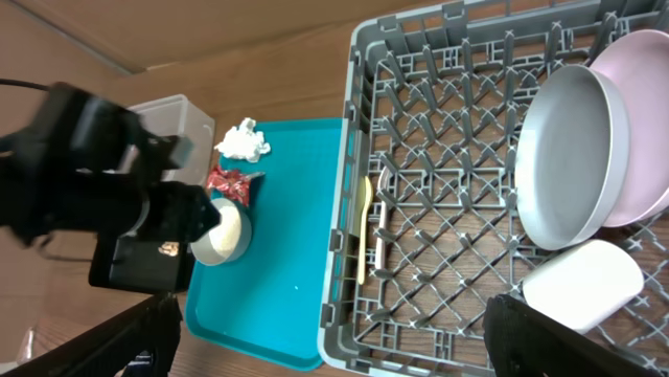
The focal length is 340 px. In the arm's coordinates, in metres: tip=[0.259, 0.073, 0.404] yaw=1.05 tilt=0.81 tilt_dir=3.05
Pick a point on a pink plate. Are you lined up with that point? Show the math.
Pink plate: at (632, 62)
Going straight down, the gripper lands at: (453, 294)
Gap right in the image ≈ 0.195 m
Gap up in the image ≈ 0.218 m
Image right, in the arm's axes = (cos(yaw), sin(yaw)) = (cos(1.05), sin(1.05)) = (0.498, 0.867)
Image up, in the arm's axes = (-sin(yaw), cos(yaw)) = (-0.867, 0.498)
Move = gap right · image right + gap up · image up = 0.195 · (0.498, 0.867) + 0.218 · (-0.867, 0.498) = (-0.092, 0.278) m
Target = tip + move = (0.259, 0.073) + (-0.092, 0.278) = (0.167, 0.351) m
Distance to move = √((-0.092)² + 0.278²) = 0.293 m
Lined up (within 0.02 m)? 0.293 ≥ 0.02, so no
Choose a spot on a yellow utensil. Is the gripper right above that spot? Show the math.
Yellow utensil: at (368, 193)
Going straight down, the gripper lands at: (453, 294)
Gap right in the image ≈ -0.106 m
Gap up in the image ≈ 0.143 m
Image right, in the arm's axes = (cos(yaw), sin(yaw)) = (cos(1.05), sin(1.05)) = (0.498, 0.867)
Image up, in the arm's axes = (-sin(yaw), cos(yaw)) = (-0.867, 0.498)
Move = gap right · image right + gap up · image up = -0.106 · (0.498, 0.867) + 0.143 · (-0.867, 0.498) = (-0.177, -0.021) m
Target = tip + move = (0.259, 0.073) + (-0.177, -0.021) = (0.082, 0.052) m
Distance to move = √((-0.177)² + (-0.021)²) = 0.178 m
Lined up (within 0.02 m)? 0.178 ≥ 0.02, so no
